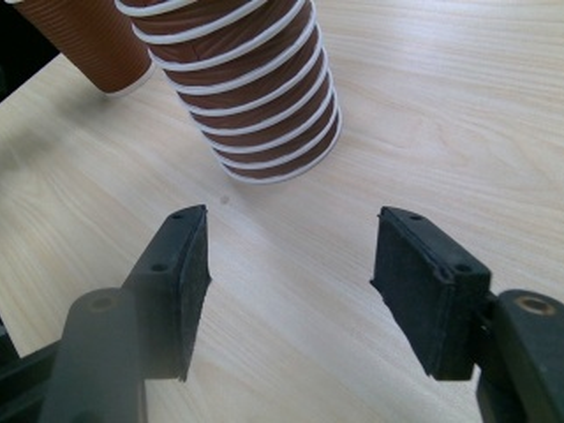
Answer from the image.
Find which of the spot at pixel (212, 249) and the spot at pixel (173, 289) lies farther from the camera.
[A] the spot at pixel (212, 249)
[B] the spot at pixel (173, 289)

A

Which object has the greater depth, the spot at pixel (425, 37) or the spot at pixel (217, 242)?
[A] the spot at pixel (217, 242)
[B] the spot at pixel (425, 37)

B

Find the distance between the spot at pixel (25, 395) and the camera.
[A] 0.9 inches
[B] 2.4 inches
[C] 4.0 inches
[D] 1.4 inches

B

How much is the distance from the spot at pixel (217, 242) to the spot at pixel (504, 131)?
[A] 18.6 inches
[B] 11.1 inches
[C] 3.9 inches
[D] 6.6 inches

D

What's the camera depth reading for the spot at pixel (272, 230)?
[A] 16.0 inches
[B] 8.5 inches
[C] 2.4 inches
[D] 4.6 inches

B

